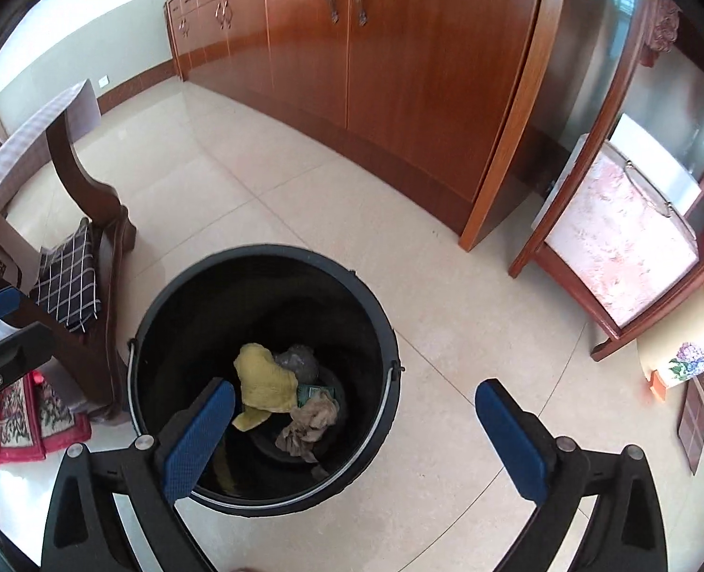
1. Does the point at (406, 457) or the point at (526, 190) sit farther from the camera?
(1) the point at (526, 190)
(2) the point at (406, 457)
1
2. distance camera the point at (509, 428)
(1) 4 cm
(2) 7 cm
(3) 32 cm
(4) 15 cm
2
3. Give me the depth of the point at (311, 489).
(1) 16 cm
(2) 162 cm
(3) 75 cm
(4) 35 cm
1
4. How far are the point at (311, 489) and the point at (334, 128) from each other?
(1) 130 cm
(2) 49 cm
(3) 211 cm
(4) 80 cm
4
5. How far away does the point at (390, 440) sit from the point where this was shot?
(1) 19 cm
(2) 40 cm
2
